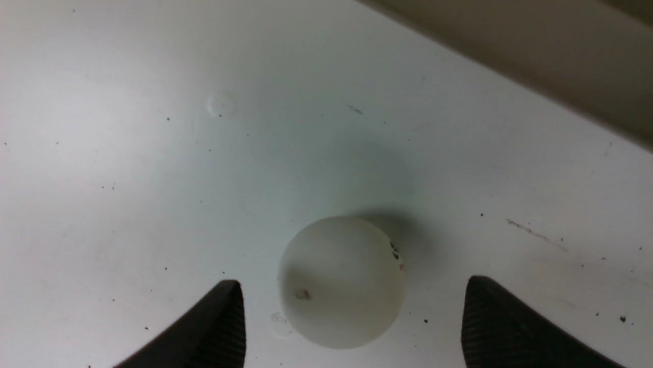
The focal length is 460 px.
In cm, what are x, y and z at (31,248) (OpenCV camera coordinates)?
(-11.3, 2.1, 17.2)

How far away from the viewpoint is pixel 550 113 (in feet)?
0.522

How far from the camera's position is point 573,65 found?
0.157 m

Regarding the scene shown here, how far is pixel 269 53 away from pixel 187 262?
0.081m

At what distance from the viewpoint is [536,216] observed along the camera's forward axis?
164 mm

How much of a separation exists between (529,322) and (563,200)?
0.087 meters

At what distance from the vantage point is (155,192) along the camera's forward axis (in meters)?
0.168

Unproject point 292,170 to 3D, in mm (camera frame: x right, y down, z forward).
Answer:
(-16, -8, 165)

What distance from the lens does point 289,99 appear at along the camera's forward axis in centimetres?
16.2

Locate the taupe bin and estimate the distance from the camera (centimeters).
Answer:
(535,56), 15.7 centimeters

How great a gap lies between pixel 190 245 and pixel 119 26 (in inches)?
3.14

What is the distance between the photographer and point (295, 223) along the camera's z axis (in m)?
0.167

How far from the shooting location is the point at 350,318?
0.438 ft

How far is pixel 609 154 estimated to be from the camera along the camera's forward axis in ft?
0.525

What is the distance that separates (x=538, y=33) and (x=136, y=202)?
0.496 feet
